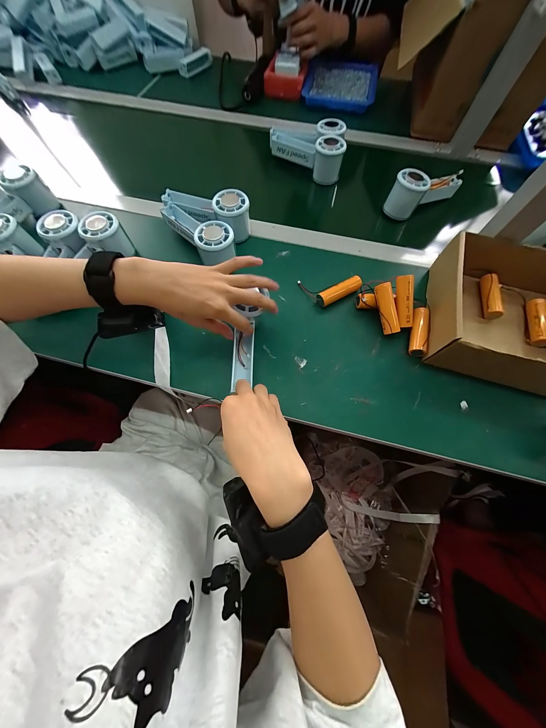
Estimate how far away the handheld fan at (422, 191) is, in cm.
43.2
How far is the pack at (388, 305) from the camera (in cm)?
33.3
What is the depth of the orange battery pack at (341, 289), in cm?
36.4
